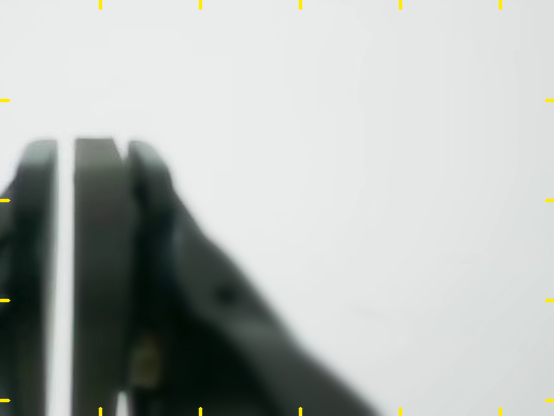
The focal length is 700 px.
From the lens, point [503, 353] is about 19 cm away.
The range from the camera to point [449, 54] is 24 cm.
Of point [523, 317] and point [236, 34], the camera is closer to point [523, 317].
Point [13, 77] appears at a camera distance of 22 cm.
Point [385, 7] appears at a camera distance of 25 cm.
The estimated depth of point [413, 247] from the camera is 20 cm.
